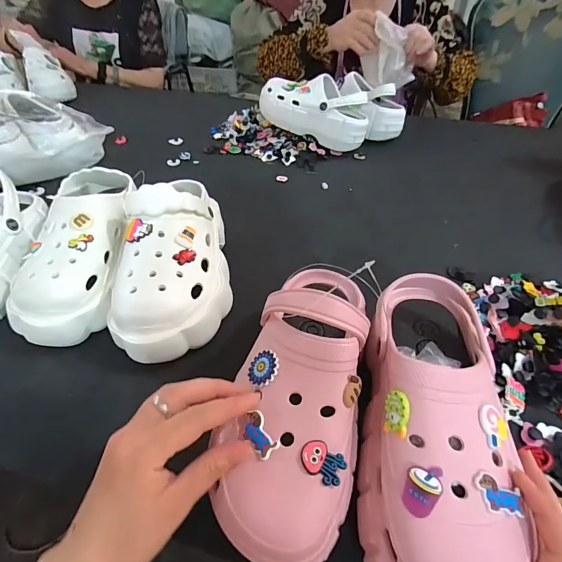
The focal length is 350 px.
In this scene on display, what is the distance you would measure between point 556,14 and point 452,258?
3.807ft

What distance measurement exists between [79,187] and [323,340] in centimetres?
43.3

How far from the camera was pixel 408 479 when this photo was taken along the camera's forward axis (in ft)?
0.711

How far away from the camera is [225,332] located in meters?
0.405

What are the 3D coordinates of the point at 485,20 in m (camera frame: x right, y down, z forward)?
(0.670, -0.855, 1.140)

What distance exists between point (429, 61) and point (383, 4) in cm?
24.5

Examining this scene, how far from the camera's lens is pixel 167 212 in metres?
0.395

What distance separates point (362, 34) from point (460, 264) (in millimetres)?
606

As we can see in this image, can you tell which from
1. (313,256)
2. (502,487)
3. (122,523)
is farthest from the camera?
(313,256)

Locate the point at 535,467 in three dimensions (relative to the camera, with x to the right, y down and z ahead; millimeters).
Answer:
(178, 131, 243)

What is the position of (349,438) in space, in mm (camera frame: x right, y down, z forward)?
(48, 110, 243)

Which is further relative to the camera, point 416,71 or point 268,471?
point 416,71

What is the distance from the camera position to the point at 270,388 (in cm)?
25.7

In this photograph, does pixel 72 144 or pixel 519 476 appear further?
pixel 72 144

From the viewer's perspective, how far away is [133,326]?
1.113 ft

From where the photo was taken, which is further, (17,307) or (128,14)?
(128,14)

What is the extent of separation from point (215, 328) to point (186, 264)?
7.8 cm

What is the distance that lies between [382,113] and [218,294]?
0.588 m

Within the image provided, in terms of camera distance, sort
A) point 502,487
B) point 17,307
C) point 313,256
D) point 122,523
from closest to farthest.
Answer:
point 122,523 → point 502,487 → point 17,307 → point 313,256

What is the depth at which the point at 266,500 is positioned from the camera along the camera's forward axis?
8.64 inches

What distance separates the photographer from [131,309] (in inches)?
13.38

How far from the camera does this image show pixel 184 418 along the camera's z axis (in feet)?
0.727

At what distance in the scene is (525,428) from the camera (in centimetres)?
31.8
